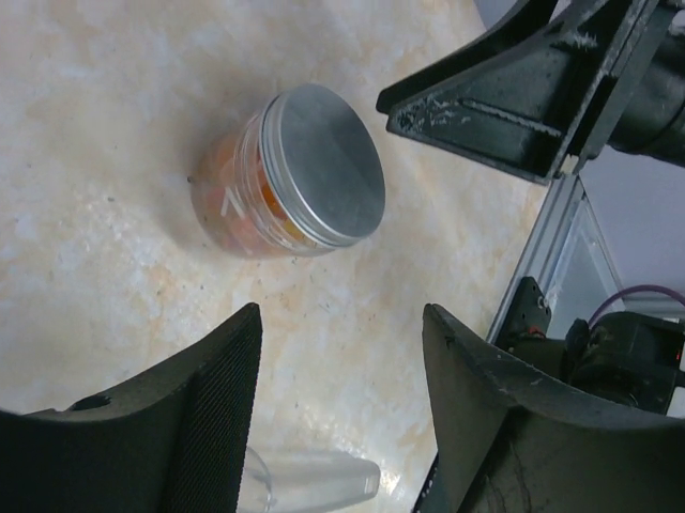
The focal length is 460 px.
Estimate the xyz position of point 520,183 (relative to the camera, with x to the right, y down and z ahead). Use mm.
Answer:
(204, -84, 529)

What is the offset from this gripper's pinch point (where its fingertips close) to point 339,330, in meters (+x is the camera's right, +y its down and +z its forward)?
(-0.002, 0.033, 0.178)

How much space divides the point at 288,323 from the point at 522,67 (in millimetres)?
195

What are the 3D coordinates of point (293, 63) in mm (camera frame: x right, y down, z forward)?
(-33, -130, 310)

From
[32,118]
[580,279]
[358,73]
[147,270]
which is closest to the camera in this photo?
[32,118]

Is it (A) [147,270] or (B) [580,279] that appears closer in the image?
(A) [147,270]

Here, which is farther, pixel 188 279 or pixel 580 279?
pixel 580 279

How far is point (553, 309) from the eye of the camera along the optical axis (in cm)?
55.7

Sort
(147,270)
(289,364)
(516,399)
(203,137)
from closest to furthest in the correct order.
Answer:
1. (516,399)
2. (147,270)
3. (203,137)
4. (289,364)

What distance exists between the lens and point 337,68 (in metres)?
0.34

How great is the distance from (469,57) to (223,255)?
0.575ft

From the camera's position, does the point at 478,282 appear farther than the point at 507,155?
Yes

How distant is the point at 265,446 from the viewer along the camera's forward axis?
280 millimetres

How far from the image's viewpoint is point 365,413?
34.0 cm

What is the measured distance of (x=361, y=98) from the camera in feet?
1.16

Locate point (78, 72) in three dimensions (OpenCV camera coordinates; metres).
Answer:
(-0.126, -0.088, 0.219)

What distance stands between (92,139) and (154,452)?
0.20 meters

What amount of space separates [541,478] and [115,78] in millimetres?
250

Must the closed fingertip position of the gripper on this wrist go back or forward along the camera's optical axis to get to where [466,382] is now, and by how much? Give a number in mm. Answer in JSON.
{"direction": "back", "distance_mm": 52}

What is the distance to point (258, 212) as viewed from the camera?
0.23 metres

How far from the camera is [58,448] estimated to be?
0.149 feet

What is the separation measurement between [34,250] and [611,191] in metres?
0.67

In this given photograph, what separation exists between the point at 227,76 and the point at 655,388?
37.3cm

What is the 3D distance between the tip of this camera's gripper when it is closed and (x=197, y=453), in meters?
0.07

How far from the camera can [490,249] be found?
473 mm

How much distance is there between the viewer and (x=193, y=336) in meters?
0.25

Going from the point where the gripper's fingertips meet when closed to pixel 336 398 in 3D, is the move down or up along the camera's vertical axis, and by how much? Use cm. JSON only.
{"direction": "down", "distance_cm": 7.9}
